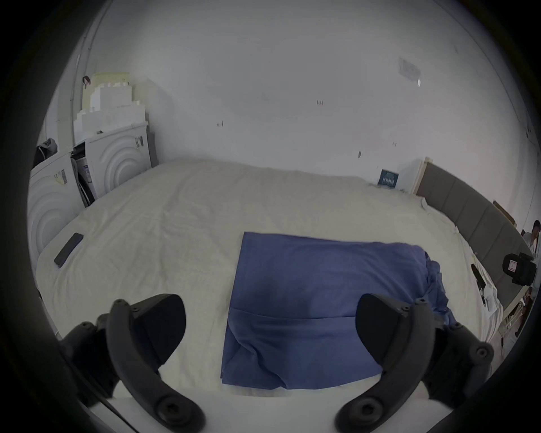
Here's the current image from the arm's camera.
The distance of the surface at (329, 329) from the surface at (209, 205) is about 50.7 centimetres.
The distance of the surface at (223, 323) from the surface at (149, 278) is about 20.1 centimetres.
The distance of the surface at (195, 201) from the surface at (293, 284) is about 45.2 centimetres.
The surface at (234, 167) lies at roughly 93.3 centimetres from the camera.
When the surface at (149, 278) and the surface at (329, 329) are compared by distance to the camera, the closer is the surface at (329, 329).
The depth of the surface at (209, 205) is 53.5 centimetres.
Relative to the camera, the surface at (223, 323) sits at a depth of 23.4 centimetres.
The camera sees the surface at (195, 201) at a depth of 55.3 centimetres.
